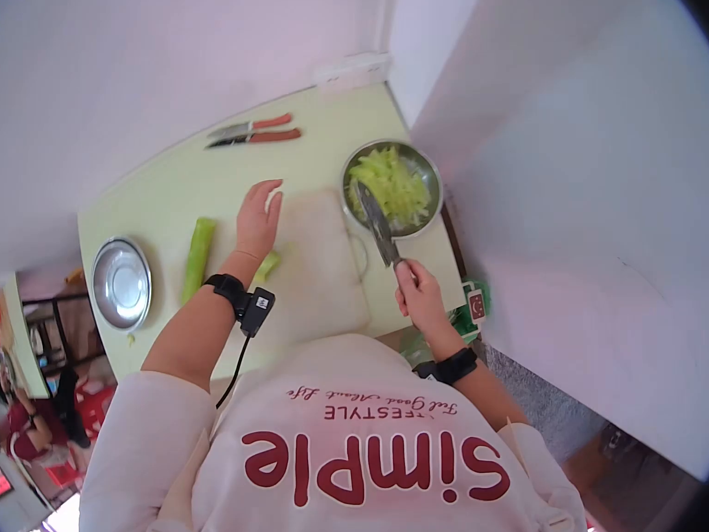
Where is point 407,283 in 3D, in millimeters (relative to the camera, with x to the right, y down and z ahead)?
(78, 26, 415)

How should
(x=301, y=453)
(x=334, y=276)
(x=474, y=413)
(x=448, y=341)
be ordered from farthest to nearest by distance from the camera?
(x=334, y=276) > (x=448, y=341) > (x=474, y=413) > (x=301, y=453)

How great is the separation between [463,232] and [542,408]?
3.566 ft

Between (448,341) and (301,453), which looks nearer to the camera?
(301,453)

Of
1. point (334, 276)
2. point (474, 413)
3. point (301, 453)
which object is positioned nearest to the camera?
point (301, 453)

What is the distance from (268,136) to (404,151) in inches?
11.95

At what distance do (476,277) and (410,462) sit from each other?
99.4 centimetres

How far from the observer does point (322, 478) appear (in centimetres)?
15.3

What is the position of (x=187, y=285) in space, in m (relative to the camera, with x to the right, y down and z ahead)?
(-0.356, 0.044, 0.529)

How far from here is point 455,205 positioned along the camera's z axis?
1088mm

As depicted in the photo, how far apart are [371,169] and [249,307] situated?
0.35m

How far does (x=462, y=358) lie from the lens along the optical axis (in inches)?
14.41

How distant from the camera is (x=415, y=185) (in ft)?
1.82

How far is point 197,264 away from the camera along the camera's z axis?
533 mm

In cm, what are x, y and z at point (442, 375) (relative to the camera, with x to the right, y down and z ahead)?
(12.5, 15.3, 36.4)

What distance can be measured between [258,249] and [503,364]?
122.4 cm

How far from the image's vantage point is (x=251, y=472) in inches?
5.51

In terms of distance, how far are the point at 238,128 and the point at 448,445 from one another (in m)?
0.69

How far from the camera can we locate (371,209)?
0.46 metres

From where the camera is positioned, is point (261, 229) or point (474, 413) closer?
point (474, 413)

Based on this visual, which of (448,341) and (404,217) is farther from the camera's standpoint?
(404,217)

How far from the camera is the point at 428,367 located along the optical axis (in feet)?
1.23

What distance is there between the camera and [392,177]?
543 mm
